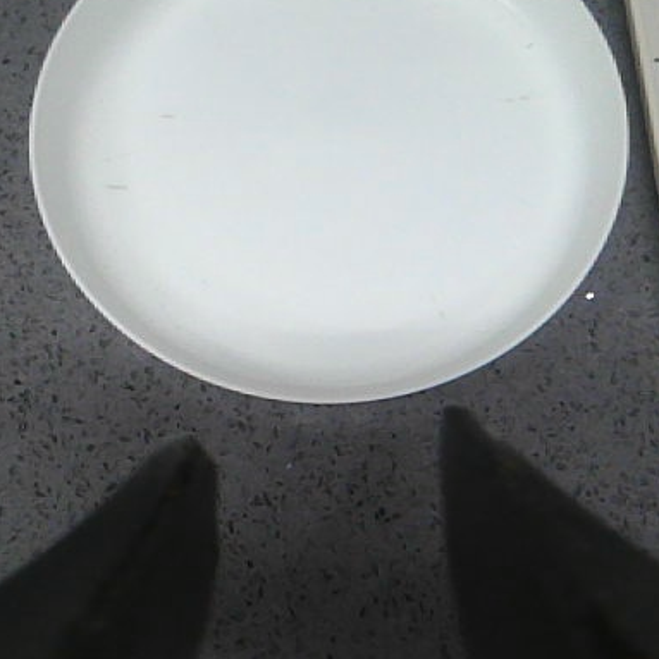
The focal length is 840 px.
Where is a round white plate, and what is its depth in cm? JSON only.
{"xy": [329, 141], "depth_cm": 28.3}
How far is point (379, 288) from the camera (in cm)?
26.3
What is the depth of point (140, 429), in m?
0.251
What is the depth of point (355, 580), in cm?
23.3
